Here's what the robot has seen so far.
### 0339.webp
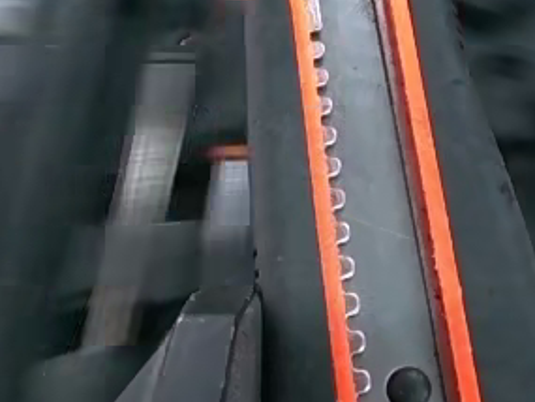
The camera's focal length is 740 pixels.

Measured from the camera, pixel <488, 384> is 8 cm away.
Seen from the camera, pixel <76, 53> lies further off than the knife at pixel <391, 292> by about 12 cm.
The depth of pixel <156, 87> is 20 cm.
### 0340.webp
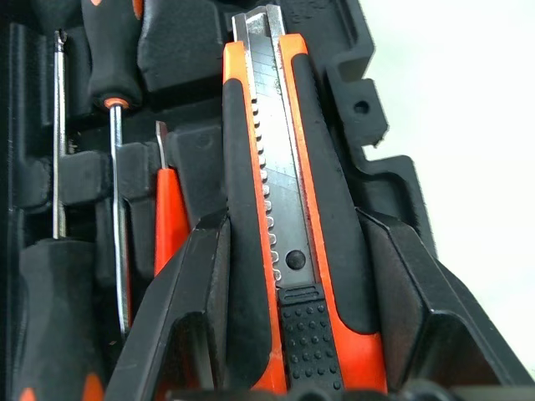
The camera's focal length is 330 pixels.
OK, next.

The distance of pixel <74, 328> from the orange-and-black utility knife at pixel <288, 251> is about 7 cm.
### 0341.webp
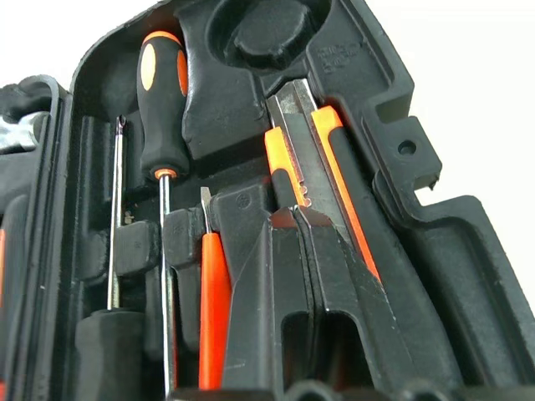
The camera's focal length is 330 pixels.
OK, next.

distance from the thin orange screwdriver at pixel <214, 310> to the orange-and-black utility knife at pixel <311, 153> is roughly 6 cm
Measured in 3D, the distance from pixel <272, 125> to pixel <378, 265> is 7 cm.
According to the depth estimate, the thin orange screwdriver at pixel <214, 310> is 10 cm from the camera.
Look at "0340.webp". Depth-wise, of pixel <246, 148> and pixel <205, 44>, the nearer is pixel <246, 148>.
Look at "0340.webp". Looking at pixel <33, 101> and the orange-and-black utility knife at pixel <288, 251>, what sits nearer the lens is the orange-and-black utility knife at pixel <288, 251>.
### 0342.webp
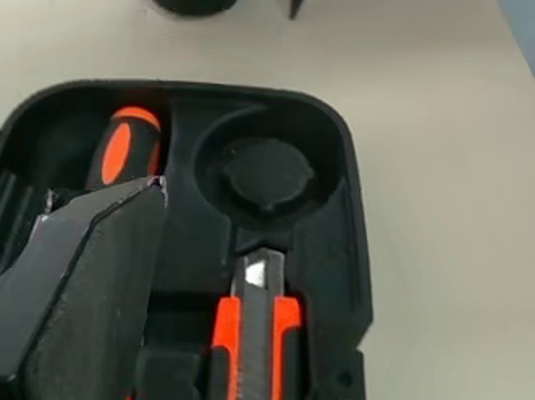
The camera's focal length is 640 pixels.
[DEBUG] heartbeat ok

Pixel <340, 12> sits 34 cm from the camera.
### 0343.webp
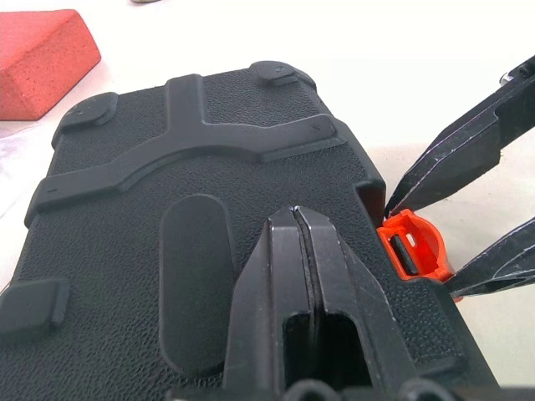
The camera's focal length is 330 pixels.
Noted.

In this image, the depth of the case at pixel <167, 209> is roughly 12 cm.
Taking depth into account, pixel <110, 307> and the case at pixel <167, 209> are 4 cm apart.
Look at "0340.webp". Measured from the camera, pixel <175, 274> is 7 cm away.
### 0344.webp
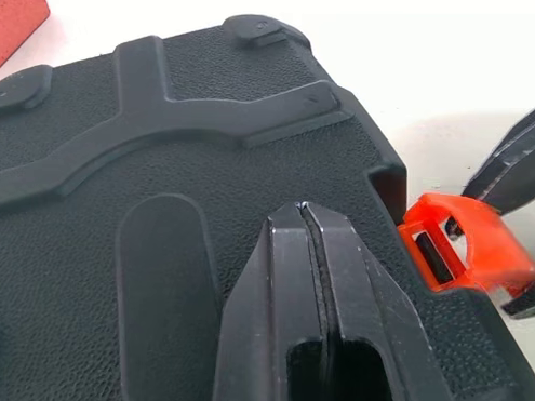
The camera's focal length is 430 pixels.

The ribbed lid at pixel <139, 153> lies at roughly 13 cm from the camera.
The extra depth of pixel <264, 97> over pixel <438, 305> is 5 cm.
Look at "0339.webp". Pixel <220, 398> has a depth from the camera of 6 cm.
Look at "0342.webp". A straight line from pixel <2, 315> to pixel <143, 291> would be 3 cm long.
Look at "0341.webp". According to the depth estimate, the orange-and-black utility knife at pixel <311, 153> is 12 cm from the camera.
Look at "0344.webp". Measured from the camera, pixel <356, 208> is 11 cm away.
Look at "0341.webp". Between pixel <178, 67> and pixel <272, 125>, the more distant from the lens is pixel <178, 67>.
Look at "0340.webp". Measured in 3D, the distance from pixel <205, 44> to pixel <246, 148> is 6 cm.
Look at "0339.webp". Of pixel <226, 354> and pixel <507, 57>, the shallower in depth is pixel <226, 354>.
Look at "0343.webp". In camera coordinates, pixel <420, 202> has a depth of 13 cm.
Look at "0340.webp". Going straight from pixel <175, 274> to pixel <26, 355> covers 7 cm.
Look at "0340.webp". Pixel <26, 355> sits 10 cm from the camera.
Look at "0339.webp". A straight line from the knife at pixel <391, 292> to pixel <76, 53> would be 15 cm long.
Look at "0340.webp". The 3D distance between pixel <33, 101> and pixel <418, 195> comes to 15 cm.
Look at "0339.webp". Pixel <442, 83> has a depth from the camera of 10 cm.
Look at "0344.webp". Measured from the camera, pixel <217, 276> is 10 cm away.
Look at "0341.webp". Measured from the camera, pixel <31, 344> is 12 cm away.
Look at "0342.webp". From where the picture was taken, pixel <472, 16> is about 34 cm away.
